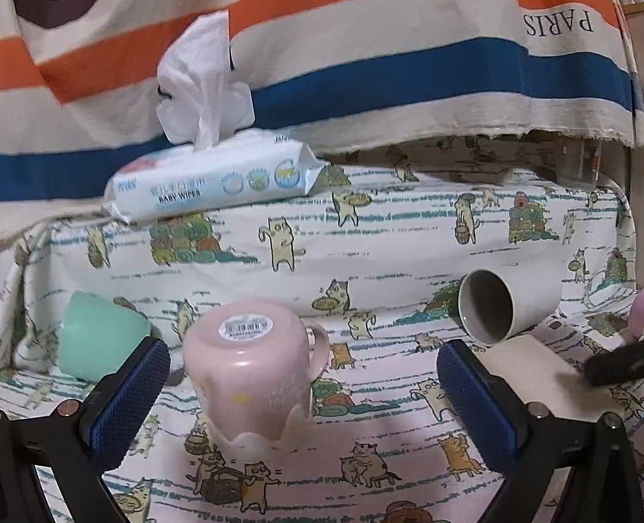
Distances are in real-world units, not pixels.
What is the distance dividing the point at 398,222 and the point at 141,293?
0.916 feet

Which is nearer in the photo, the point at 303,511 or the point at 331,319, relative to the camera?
the point at 303,511

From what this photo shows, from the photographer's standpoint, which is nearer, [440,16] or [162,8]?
[162,8]

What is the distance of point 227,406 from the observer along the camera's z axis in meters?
0.170

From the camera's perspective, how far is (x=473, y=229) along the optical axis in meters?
0.320

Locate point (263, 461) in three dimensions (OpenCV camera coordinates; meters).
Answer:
(-0.038, 0.140, 0.188)

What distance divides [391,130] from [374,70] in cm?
7.6

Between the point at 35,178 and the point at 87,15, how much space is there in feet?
0.653

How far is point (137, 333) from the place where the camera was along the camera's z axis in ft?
0.885

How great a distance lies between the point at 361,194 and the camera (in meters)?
0.311

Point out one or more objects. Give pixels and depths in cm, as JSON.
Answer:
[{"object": "tabletop", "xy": [406, 487], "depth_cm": 16.0}, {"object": "pink cup", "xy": [254, 368], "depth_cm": 16.6}]

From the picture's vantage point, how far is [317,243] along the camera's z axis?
0.300 meters

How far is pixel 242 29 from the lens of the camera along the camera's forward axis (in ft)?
0.935

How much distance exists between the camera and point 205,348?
0.565 feet

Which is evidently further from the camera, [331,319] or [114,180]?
[331,319]

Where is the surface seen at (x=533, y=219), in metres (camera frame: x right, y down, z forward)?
(0.267, -0.050, 0.334)

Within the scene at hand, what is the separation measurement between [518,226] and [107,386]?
0.403 metres

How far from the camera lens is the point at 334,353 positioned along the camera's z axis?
1.003 ft
